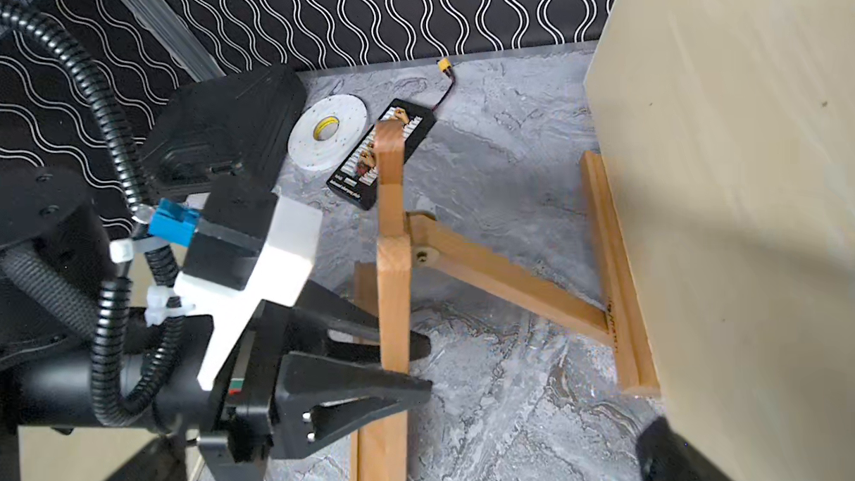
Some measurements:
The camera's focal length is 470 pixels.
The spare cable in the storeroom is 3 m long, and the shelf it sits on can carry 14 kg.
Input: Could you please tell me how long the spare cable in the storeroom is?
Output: 3 m
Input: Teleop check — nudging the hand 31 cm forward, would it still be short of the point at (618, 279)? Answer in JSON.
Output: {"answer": false}
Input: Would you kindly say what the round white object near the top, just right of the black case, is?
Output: It appears to be a roll of tape.
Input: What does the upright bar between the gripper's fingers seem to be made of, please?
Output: It seems to be made of wood.
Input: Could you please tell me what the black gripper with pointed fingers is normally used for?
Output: It is normally used for grasping and holding objects.
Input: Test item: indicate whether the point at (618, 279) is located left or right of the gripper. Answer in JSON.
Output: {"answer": "right"}
